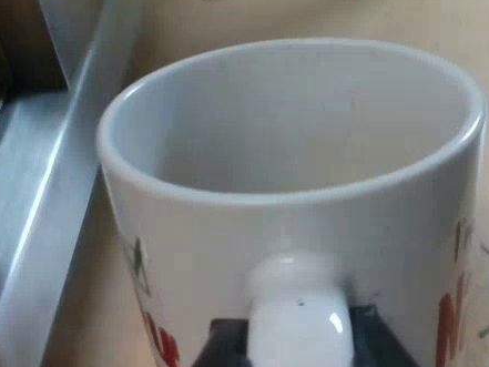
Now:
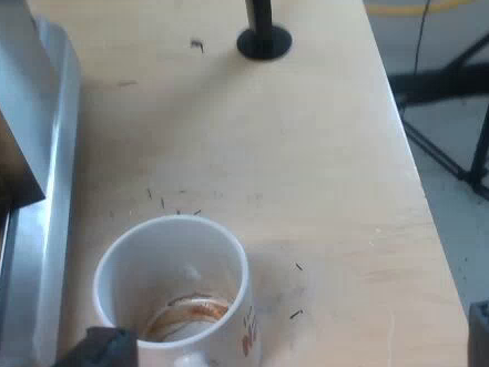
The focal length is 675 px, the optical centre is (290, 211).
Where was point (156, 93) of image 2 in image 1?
[254, 10]
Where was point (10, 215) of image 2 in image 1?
[4, 105]
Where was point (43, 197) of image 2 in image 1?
[64, 88]
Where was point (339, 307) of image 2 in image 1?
out of view
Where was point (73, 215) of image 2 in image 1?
hidden
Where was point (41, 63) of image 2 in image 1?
out of view
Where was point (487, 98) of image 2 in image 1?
out of view
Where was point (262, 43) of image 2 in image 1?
out of view
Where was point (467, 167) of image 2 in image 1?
out of view
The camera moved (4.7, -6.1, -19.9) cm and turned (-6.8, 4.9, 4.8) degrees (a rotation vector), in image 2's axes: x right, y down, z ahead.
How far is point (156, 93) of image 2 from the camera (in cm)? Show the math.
In image 1: (254, 10)
Lens distortion: small
Corrected for the turn = (254, 10) rotated by (6.8, -4.9, -4.8) degrees = (172, -77)
Shift in y = -77 - 93 = -170 px
Pixels from centre = -77 - 211 = -288 px
Depth = (focal length · move down - pixels from centre · move ahead) / shift = (675 · (-6.1) - (-288) · (-19.9)) / (-170) = (-4117.5 - 5731.2) / (-170) = -9848.7 / (-170) = 57.9 cm
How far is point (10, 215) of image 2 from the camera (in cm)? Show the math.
In image 1: (4, 105)
Lens distortion: small
Corrected for the turn = (4, 105) rotated by (6.8, -4.9, -4.8) degrees = (-87, 43)
Shift in y = 43 - 215 = -172 px
Pixels from centre = 43 - 211 = -168 px
Depth = (focal length · move down - pixels from centre · move ahead) / shift = (675 · (-6.1) - (-168) · (-19.9)) / (-172) = (-4117.5 - 3343.2) / (-172) = -7460.7 / (-172) = 43.4 cm
